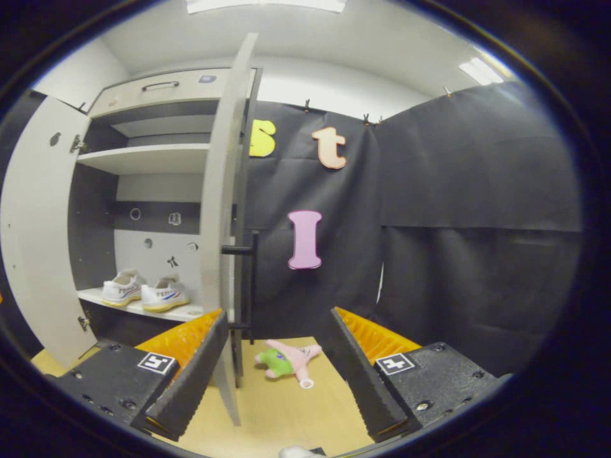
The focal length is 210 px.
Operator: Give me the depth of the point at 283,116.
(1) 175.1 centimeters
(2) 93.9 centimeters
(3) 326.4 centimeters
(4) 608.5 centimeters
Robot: 2
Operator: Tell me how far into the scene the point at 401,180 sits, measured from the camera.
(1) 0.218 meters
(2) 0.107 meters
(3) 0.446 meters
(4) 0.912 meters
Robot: 4
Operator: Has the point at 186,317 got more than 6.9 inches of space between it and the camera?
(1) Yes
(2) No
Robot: 1
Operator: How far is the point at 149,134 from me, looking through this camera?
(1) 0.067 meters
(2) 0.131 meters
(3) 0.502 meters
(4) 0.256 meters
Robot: 3
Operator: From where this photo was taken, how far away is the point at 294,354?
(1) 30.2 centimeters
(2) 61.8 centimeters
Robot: 2
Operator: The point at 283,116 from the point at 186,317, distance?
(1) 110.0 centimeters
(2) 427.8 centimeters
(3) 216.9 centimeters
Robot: 1
